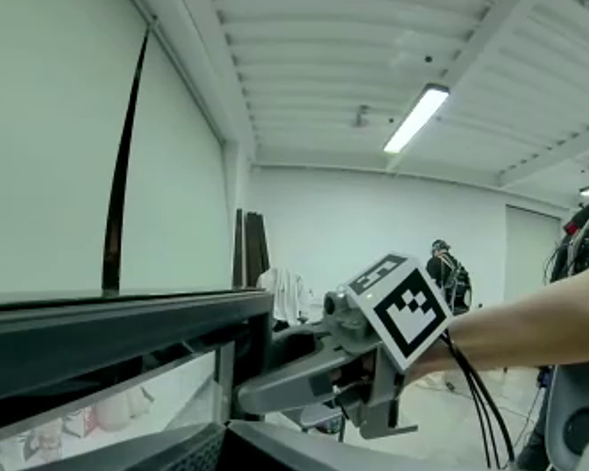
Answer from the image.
The estimated depth of point (x=426, y=303) from the camera is 0.8 feet.
Measured point to point, point (x=169, y=155) and point (x=426, y=303) are 6.4 feet apart.
Comparing point (x=169, y=155) with point (x=137, y=276), the object at greater depth is point (x=169, y=155).
The camera is separated from point (x=465, y=178) by 13.3 feet.
The camera sees point (x=29, y=287) at a depth of 2.1 feet.
Looking at point (x=342, y=306) and point (x=175, y=262), the camera sits closer to point (x=342, y=306).
In the real scene, point (x=465, y=178) and point (x=29, y=287) are separated by 16.5 feet, point to point.
